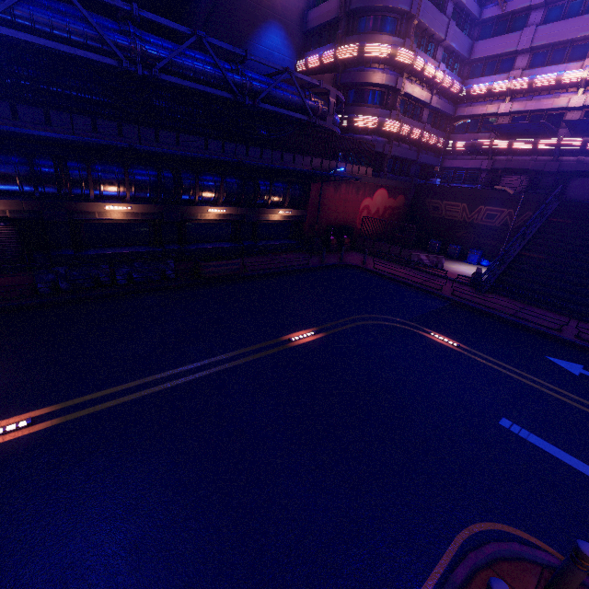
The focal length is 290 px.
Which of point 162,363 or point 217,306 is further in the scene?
point 217,306

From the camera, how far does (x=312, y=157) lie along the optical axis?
20.7 m

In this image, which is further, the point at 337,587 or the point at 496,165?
the point at 496,165

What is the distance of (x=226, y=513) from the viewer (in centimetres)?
488

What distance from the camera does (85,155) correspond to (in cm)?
1292

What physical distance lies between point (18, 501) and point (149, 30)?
38.1 metres

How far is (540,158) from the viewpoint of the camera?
25.4 meters

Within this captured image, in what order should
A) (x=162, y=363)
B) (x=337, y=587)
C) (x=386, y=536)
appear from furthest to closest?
(x=162, y=363), (x=386, y=536), (x=337, y=587)

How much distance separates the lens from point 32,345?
8539 millimetres

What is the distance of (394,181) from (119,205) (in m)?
22.4

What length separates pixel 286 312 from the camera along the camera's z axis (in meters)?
12.5

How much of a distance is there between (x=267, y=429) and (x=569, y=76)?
33.7 metres

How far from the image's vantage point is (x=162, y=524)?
15.2 feet

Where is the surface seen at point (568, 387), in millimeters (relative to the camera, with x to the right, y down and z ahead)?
(8745, 2984, 9406)

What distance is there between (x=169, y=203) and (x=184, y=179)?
5.21ft

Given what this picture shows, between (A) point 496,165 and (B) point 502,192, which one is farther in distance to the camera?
(A) point 496,165

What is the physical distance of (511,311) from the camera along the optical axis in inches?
590

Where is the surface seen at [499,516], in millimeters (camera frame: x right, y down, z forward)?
(3691, 4006, 5309)

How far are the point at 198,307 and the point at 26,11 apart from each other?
11313mm

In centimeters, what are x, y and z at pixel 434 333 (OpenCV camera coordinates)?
(576, 161, 1209)

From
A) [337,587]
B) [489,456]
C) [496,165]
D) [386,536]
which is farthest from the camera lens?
[496,165]

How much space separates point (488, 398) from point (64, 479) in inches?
400

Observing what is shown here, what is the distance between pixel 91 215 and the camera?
13953 mm
